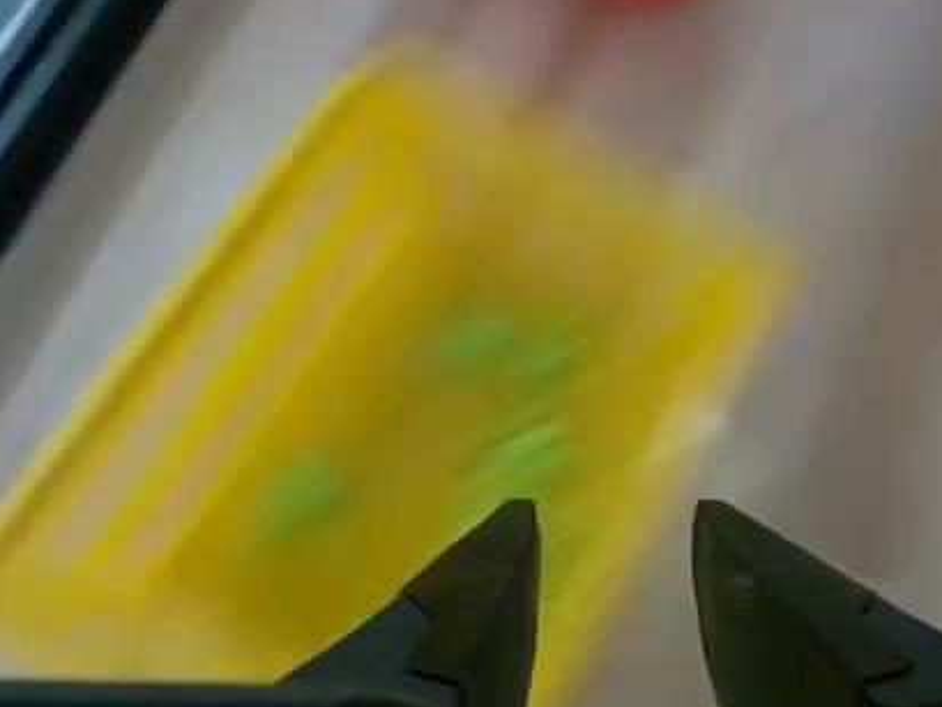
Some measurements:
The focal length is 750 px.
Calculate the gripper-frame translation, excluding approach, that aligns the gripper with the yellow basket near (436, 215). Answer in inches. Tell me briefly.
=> 1.8 in to the left and 1.4 in up, roughly.
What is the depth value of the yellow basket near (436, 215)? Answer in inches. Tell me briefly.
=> I'd estimate 8.4 in.
